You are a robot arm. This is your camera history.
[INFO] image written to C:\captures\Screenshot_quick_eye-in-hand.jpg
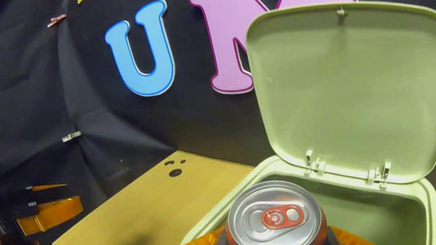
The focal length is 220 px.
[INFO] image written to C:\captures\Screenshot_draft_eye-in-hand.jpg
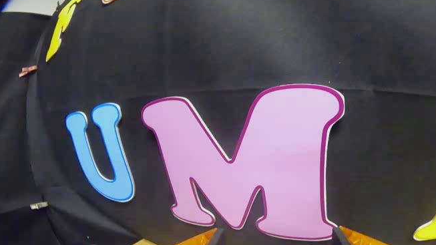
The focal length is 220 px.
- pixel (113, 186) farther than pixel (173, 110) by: 18 cm
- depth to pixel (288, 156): 28 cm
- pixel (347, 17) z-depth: 21 cm
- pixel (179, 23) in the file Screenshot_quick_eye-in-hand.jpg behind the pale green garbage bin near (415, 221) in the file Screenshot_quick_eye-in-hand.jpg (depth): 35 cm
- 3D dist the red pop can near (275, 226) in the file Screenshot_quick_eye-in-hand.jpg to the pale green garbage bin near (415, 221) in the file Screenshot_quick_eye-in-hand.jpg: 16 cm
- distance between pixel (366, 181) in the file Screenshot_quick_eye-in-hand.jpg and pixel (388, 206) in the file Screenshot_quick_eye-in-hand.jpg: 6 cm
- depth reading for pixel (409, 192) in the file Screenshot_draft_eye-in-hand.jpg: 19 cm
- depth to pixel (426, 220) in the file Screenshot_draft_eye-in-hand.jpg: 18 cm
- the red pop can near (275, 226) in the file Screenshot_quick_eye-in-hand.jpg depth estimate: 11 cm
